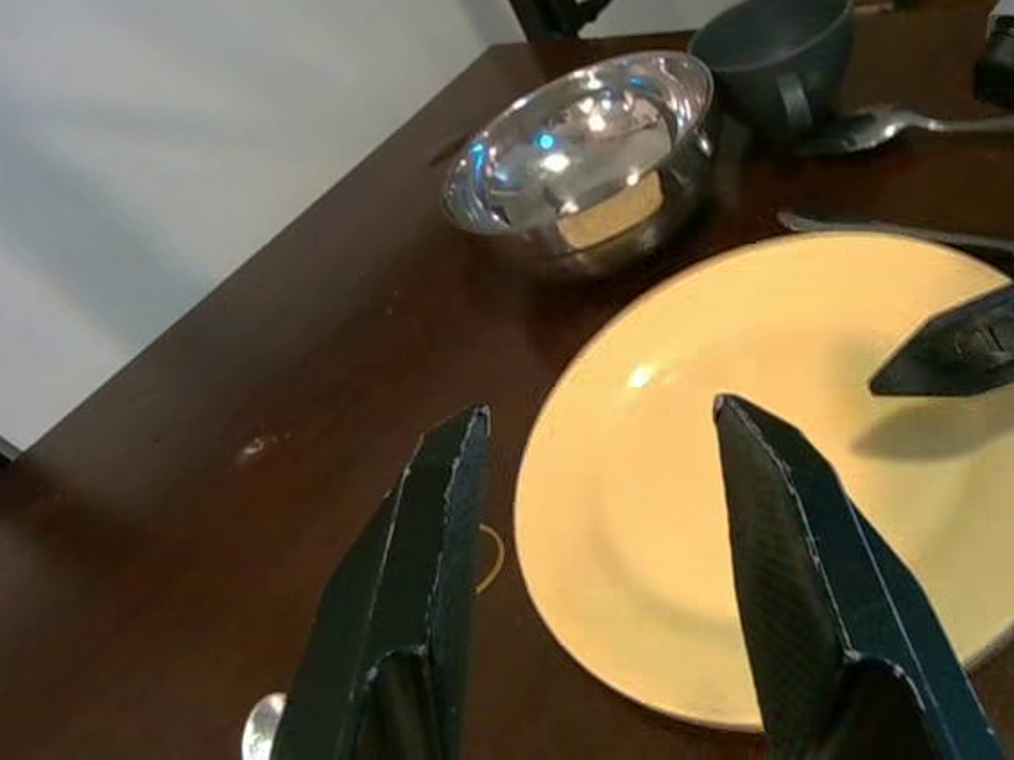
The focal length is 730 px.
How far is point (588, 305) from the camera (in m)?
0.397
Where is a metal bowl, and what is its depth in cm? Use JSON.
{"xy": [592, 169], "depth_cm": 43.7}
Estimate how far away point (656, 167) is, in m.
0.349
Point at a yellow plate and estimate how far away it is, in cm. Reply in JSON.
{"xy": [979, 486], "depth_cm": 22.9}
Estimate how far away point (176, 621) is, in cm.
36.6
